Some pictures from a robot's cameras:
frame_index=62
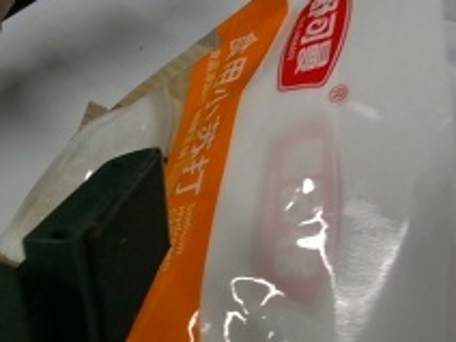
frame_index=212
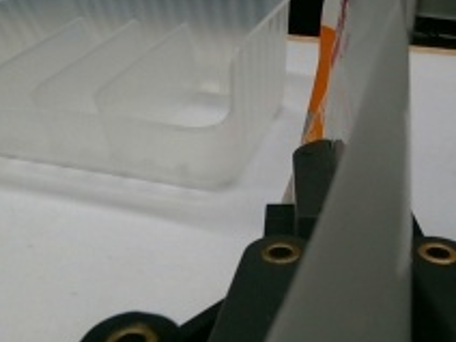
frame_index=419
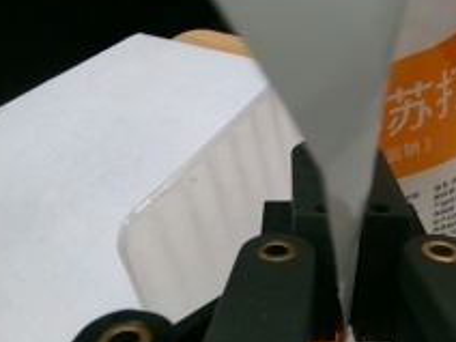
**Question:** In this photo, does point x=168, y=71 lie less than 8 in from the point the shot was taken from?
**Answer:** No.

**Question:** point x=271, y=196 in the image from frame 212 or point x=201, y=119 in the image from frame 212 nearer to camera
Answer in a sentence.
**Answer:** Of the two, point x=271, y=196 in the image from frame 212 and point x=201, y=119 in the image from frame 212, the one nearest the camera is point x=271, y=196 in the image from frame 212.

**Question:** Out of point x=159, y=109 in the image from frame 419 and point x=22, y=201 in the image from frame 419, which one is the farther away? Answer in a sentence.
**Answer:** Between point x=159, y=109 in the image from frame 419 and point x=22, y=201 in the image from frame 419, the more distant from the lens is point x=159, y=109 in the image from frame 419.

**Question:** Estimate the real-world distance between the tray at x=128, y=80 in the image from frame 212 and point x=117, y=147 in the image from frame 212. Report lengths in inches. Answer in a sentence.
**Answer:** The straight-line distance between the tray at x=128, y=80 in the image from frame 212 and point x=117, y=147 in the image from frame 212 is 1.9 in.

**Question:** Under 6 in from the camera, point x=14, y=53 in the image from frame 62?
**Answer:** No.

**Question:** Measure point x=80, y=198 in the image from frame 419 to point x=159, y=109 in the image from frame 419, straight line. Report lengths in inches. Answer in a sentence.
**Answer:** The distance of point x=80, y=198 in the image from frame 419 from point x=159, y=109 in the image from frame 419 is about 4.1 in.

